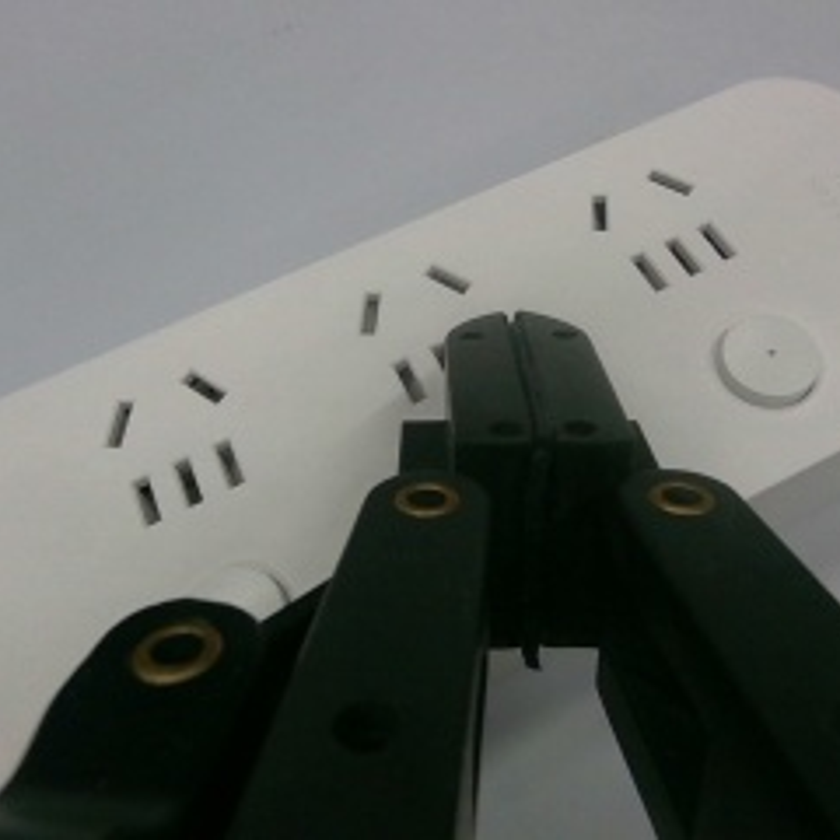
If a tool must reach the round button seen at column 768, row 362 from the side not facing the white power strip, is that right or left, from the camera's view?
right

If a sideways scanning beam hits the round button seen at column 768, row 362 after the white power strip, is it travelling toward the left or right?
right

